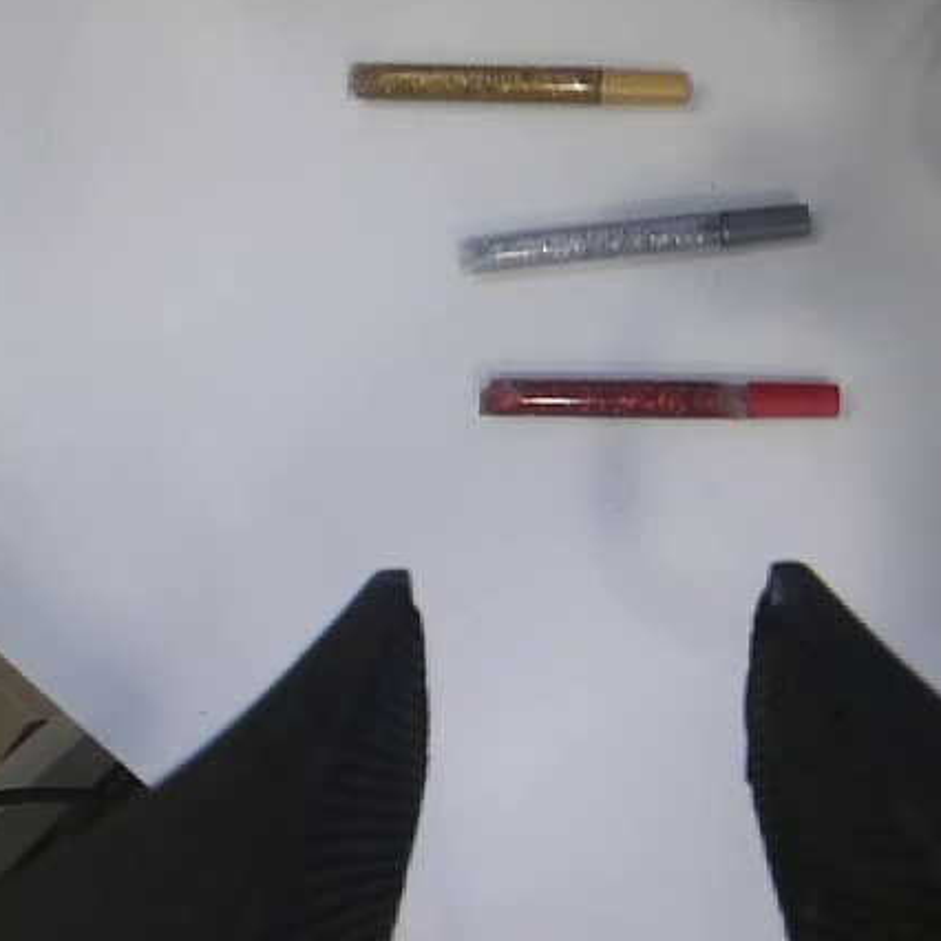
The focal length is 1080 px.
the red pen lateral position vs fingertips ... 0.032 meters to the right
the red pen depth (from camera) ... 0.392 meters
